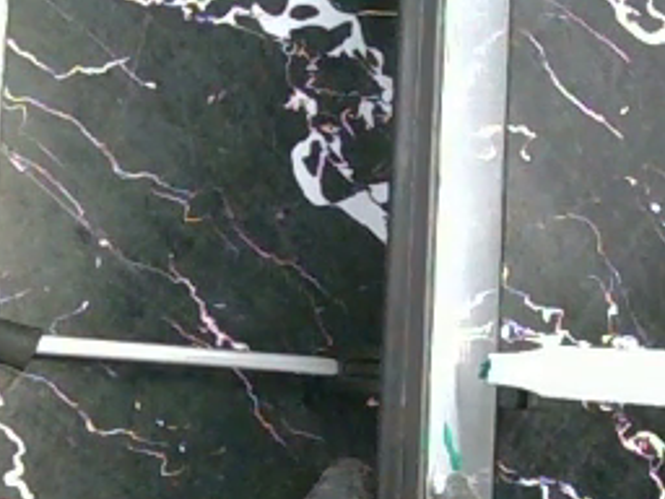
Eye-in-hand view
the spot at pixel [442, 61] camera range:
0.13 m
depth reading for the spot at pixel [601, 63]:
0.40 m
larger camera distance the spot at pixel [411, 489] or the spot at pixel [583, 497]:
the spot at pixel [583, 497]
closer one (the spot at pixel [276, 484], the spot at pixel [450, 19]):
the spot at pixel [450, 19]
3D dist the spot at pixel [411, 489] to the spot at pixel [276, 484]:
0.20 m
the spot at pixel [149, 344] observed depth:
0.31 m
